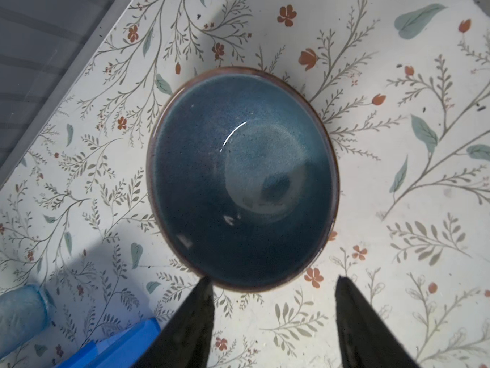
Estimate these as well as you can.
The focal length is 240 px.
How much lateral travel brings the tool tip in line with the dark-blue bowl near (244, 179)? I need it in cm. -> 2.7 left
How far must the jaws travel forward to reach the level of the dark-blue bowl? I need it in cm. Digits only. -> 12.9
